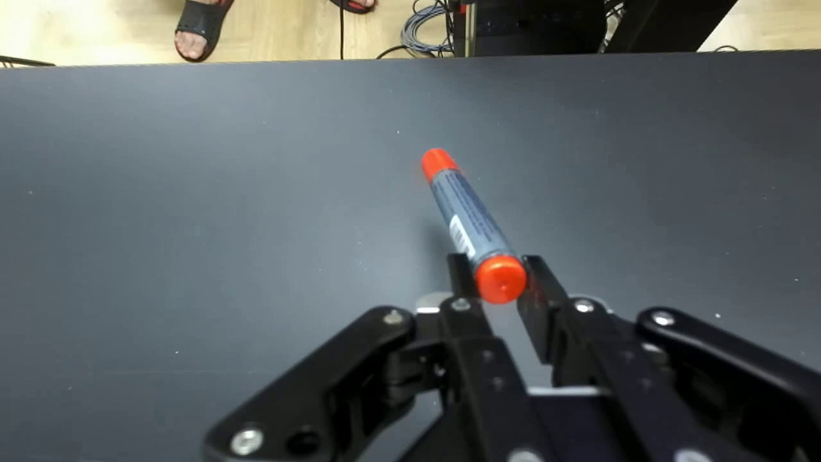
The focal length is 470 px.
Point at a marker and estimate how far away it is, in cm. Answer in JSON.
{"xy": [477, 236], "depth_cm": 17.2}
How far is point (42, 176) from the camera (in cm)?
35.5
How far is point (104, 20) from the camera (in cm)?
153.7
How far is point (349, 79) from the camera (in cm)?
37.3
